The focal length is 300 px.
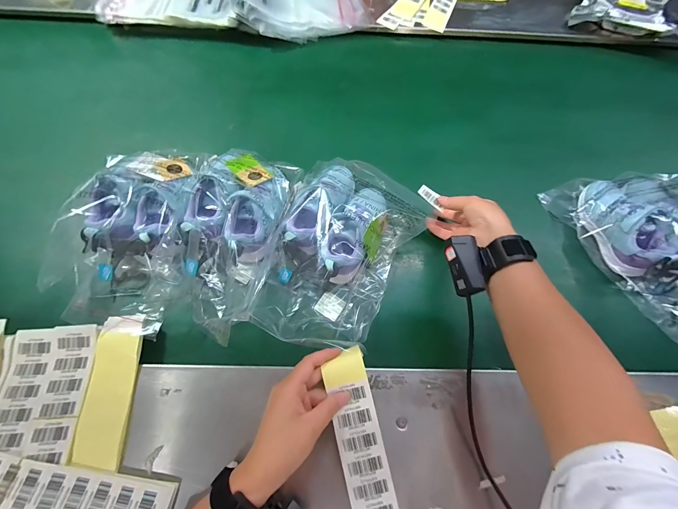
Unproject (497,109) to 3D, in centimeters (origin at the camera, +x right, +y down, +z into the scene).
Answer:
(36.8, -33.7, 68.7)

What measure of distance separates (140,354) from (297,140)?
446mm

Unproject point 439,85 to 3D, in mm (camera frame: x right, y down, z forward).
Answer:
(229, -383, 671)

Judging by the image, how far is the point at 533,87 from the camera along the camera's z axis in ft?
2.455

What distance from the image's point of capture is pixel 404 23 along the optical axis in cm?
70.7

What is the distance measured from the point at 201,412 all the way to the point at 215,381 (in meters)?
0.059

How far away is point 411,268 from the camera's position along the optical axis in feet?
1.585

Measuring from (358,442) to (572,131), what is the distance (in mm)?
838

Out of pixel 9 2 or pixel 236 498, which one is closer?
pixel 236 498

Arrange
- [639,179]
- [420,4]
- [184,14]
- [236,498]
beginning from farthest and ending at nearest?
1. [420,4]
2. [184,14]
3. [639,179]
4. [236,498]

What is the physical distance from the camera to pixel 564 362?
0.874ft

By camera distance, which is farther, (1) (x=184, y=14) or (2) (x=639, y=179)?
(1) (x=184, y=14)

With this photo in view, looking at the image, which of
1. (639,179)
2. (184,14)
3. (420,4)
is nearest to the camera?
(639,179)

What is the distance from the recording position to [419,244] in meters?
0.496

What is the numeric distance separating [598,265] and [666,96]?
24.92 inches

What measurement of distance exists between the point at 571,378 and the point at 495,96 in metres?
0.679

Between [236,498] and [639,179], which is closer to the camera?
[236,498]

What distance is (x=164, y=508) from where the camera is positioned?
12.50 inches

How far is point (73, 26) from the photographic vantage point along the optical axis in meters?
0.739

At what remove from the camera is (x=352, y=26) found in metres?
0.698

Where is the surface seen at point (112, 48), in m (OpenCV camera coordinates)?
(-0.530, -0.481, 0.693)

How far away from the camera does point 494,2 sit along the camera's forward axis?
753 millimetres

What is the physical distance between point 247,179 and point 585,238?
1.907 feet
